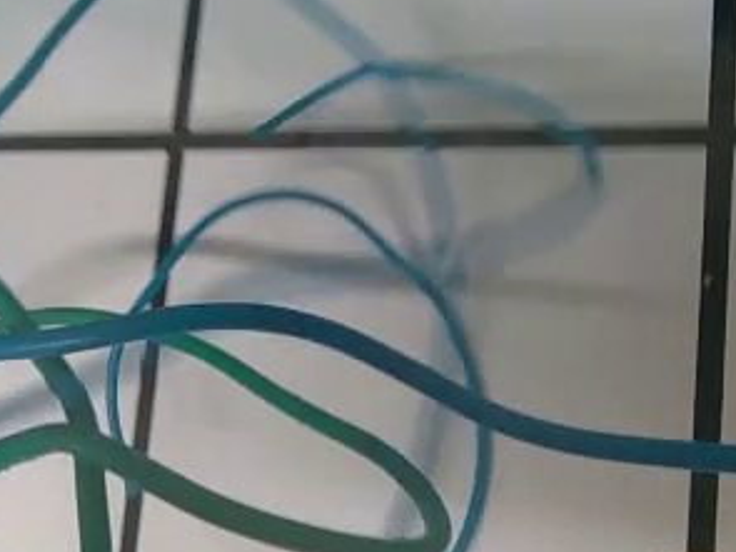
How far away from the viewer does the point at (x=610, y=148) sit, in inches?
The point at (x=610, y=148) sits about 6.3 in away.

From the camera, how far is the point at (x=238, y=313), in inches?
I'd estimate 7.1 in.

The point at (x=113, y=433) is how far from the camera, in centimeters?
Roughly 18.7 cm.

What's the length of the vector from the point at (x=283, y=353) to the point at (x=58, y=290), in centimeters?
approx 5.3 cm

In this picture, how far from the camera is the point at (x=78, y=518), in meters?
It's roughly 0.184 m from the lens.

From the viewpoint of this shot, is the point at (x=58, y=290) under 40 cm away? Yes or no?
Yes.

